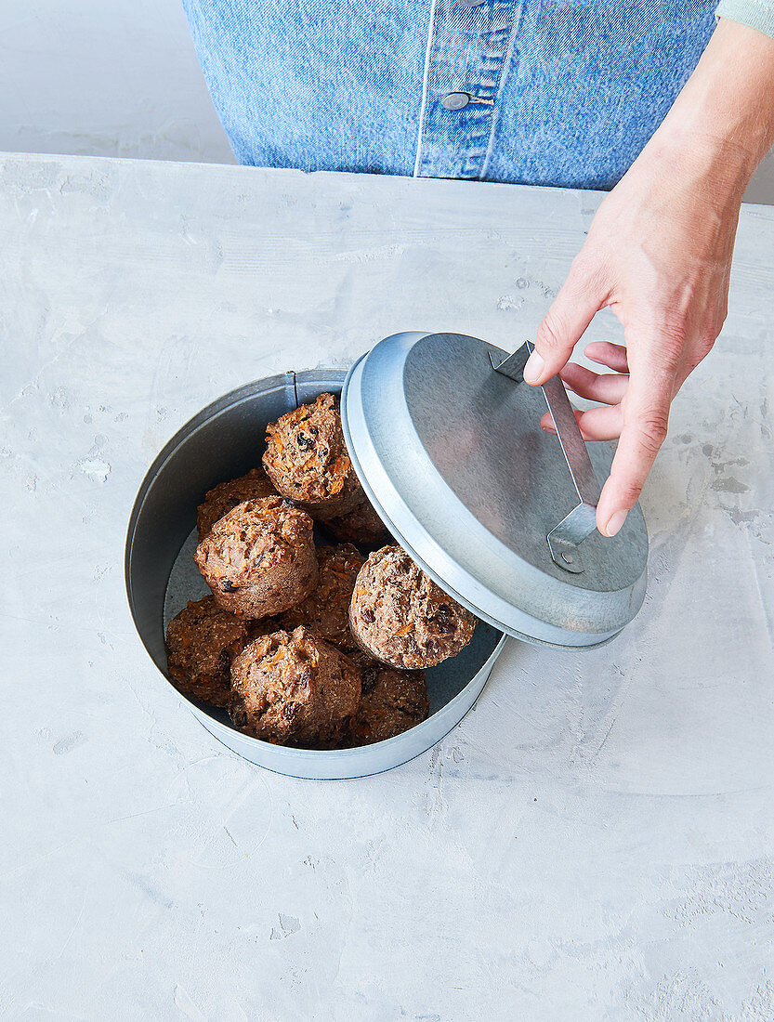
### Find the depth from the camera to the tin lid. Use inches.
The distance between the lens and the tin lid is 20.1 inches.

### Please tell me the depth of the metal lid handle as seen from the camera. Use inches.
The distance from the camera to the metal lid handle is 19.6 inches.

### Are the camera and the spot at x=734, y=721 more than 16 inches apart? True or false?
True.

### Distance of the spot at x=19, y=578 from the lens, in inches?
Looking through the camera, the spot at x=19, y=578 is about 26.0 inches away.

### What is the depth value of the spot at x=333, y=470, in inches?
The depth of the spot at x=333, y=470 is 23.4 inches.

